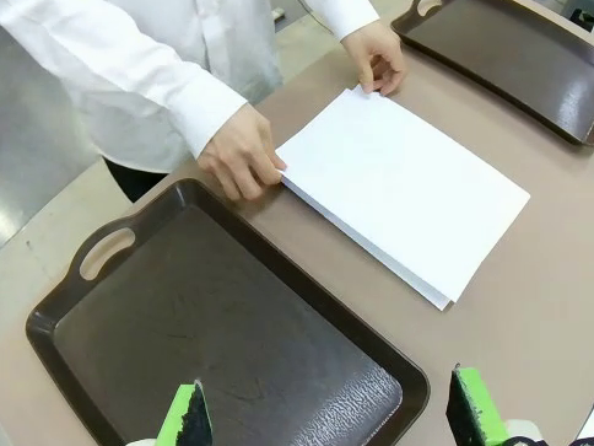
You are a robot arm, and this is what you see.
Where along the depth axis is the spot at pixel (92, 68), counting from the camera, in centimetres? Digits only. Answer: 43.4
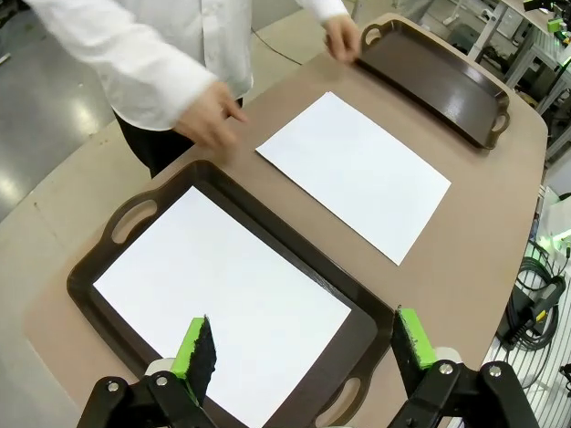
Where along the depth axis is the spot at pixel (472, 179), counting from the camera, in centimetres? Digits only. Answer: 58.7
